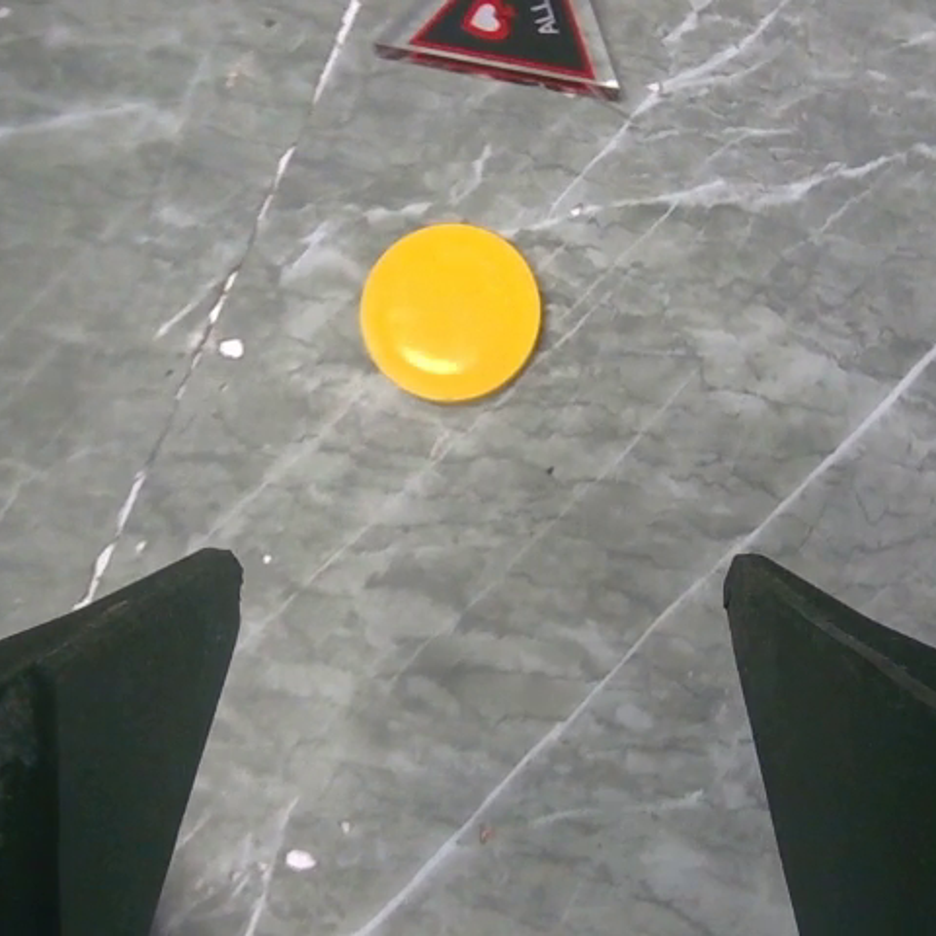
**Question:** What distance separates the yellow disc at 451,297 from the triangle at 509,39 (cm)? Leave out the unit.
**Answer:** 7.8

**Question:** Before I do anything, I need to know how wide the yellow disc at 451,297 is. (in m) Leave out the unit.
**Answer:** 0.049

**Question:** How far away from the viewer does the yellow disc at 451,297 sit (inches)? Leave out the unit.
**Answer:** 9.2

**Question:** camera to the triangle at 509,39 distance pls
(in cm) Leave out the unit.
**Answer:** 24.2

